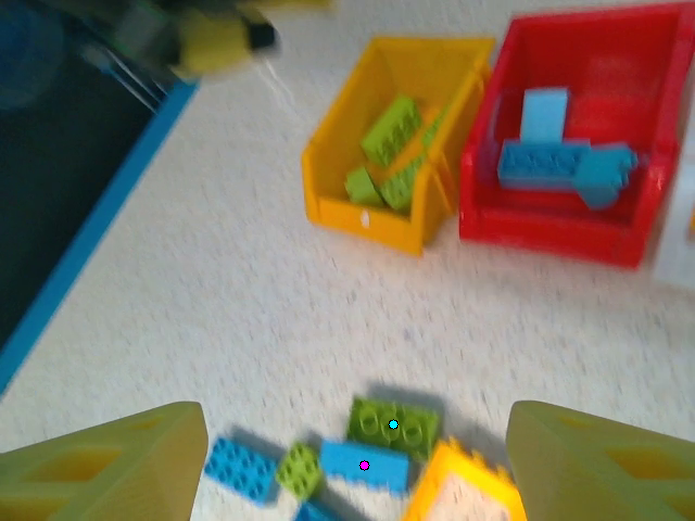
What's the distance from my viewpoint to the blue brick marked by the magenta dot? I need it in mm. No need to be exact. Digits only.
283
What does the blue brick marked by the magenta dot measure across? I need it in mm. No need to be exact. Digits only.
24
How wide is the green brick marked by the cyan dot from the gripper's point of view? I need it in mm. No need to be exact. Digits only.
33
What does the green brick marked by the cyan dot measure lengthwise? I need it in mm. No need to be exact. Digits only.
65
